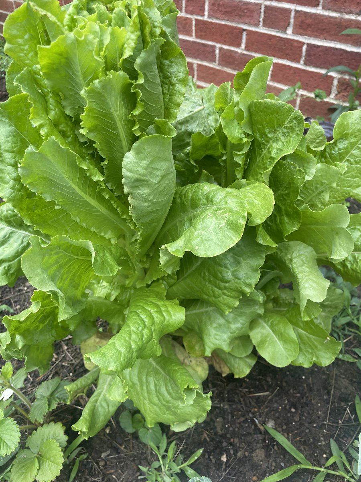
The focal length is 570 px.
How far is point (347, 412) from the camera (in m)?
1.138
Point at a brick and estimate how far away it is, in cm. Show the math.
Pixel: (301, 77)
Edges: (272, 70), (331, 85)
Span in the image = √((331 - 272)² + (85 - 70)²) = 61 px
Real span ≈ 18.2 cm
Depth = focal length × real span / span in the image = 570 × 18.2 / 61 = 170.1 cm
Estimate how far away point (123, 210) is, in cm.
101.8
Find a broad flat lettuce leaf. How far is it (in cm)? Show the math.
Pixel: (110, 123)
Edges: (109, 74), (116, 193)
Span in the image = √((116 - 109)² + (193 - 74)²) = 119 px
Real span ≈ 19.1 cm
Depth = focal length × real span / span in the image = 570 × 19.1 / 119 = 91.5 cm
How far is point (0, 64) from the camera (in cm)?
233.7
